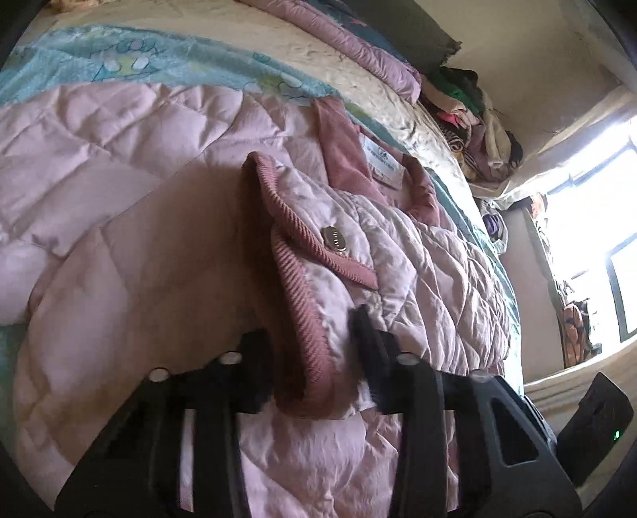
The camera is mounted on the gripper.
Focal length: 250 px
Q: How far into the scene is the surface at <292, 285>, counting from the camera?
A: ~97mm
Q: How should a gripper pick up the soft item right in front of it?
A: Gently pinch a fold of the fabric.
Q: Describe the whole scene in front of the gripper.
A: A pale pink quilted garment with darker pink ribbed trim lies on a bed, with black gripper jaws reaching over it. Patterned blue fabric lies beneath it, and a pile of clothes sits near a bright window in the background.
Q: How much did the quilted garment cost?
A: The photo shows no price, so I can't tell what it cost.
